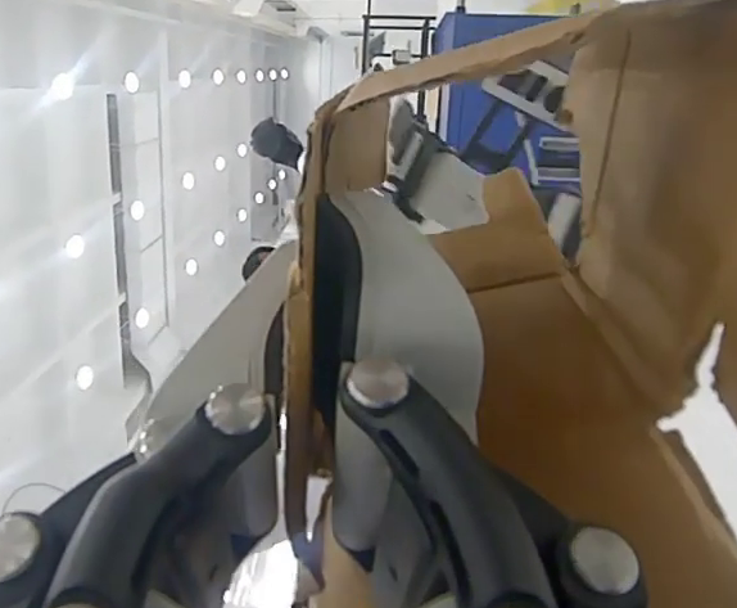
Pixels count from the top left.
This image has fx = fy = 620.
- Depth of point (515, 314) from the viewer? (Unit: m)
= 0.190
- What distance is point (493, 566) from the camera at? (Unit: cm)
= 7.1
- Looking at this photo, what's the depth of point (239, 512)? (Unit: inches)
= 3.5
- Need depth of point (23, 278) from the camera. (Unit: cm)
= 480.1
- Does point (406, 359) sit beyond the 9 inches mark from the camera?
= No.
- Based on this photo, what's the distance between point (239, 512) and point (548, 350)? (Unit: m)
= 0.116
